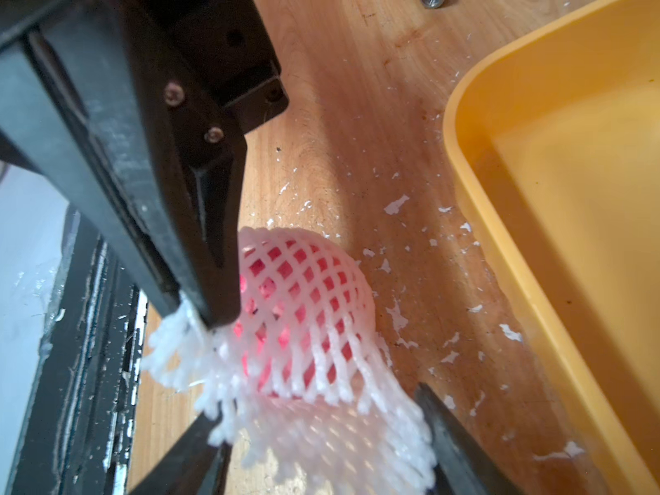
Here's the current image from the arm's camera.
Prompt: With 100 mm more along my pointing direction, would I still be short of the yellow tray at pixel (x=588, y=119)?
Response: Yes

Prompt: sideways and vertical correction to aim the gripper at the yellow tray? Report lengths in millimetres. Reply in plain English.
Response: Needs 171 mm right and 73 mm up to point at the yellow tray.

